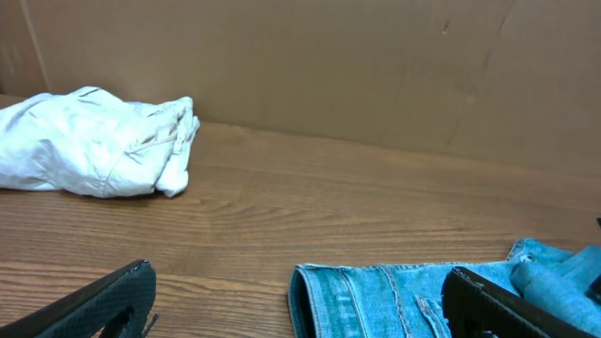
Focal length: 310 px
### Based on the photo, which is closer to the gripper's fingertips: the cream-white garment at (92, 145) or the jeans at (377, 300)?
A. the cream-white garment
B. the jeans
B.

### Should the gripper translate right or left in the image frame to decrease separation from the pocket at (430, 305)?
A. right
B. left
A.

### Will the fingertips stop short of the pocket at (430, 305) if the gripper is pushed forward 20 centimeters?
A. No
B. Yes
A.

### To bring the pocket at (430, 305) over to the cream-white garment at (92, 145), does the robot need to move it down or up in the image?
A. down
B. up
B.

